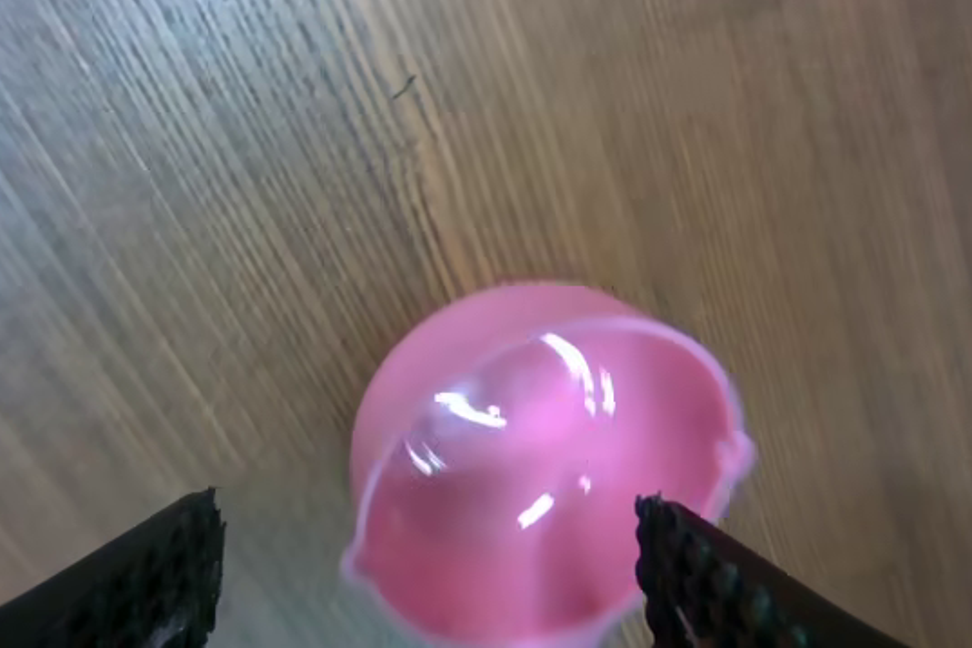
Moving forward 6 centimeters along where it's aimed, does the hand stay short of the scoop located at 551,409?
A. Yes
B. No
B.
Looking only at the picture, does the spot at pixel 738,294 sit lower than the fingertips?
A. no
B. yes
A.
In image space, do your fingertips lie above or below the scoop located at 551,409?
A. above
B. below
B.
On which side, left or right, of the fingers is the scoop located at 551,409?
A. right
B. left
A.
